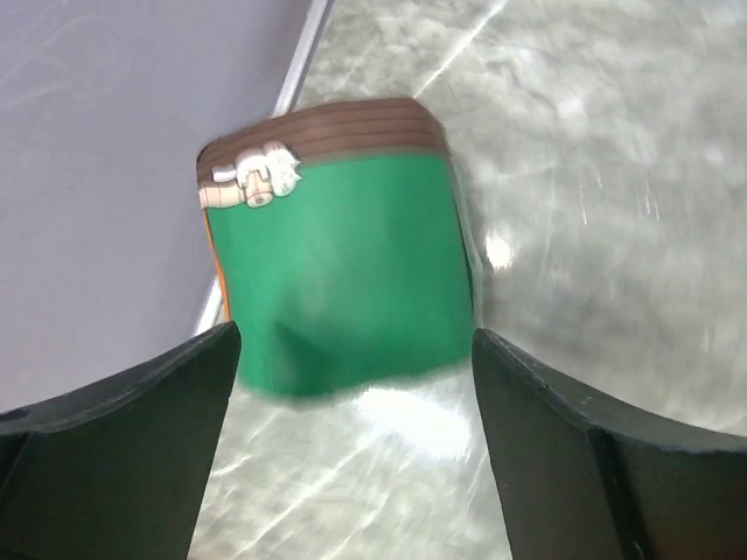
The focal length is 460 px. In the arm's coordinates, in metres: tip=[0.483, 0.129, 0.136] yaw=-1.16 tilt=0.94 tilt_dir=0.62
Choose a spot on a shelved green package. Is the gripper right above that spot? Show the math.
Shelved green package: at (328, 198)
Going straight down, the gripper lands at: (374, 331)
Offset right in the image ≈ -0.016 m
Offset up in the image ≈ 0.049 m
Image right, in the arm's axes = (cos(yaw), sin(yaw)) = (cos(-1.16), sin(-1.16)) = (0.399, -0.917)
Image up, in the arm's axes = (-sin(yaw), cos(yaw)) = (0.917, 0.399)
Move = offset right · image right + offset up · image up = -0.016 · (0.399, -0.917) + 0.049 · (0.917, 0.399) = (0.039, 0.034) m
Goal = tip + move = (0.483, 0.129) + (0.039, 0.034) = (0.522, 0.163) m
Distance to move = √(0.039² + 0.034²) = 0.052 m
Lined up (within 0.02 m)? 0.052 ≥ 0.02, so no
